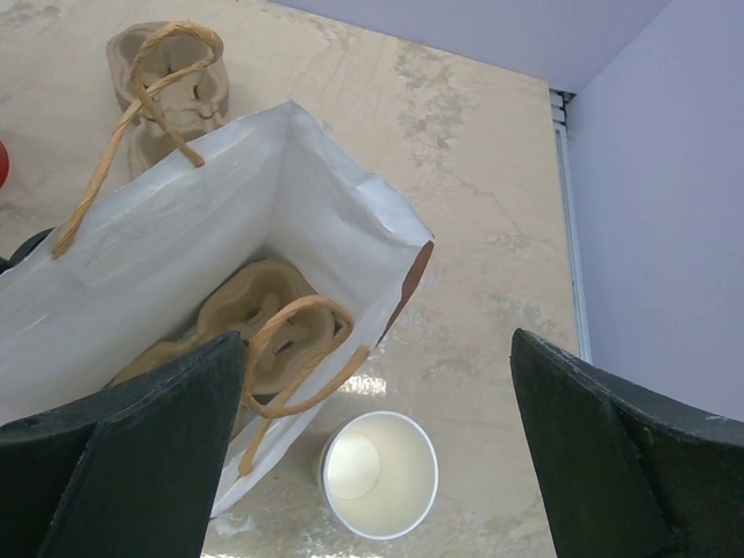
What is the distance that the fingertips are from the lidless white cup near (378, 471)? 33 centimeters.
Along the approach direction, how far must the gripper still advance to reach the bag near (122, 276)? 8 centimeters.
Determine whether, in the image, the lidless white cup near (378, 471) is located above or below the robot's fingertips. Below.
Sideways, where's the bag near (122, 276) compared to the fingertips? Left 14 centimeters.
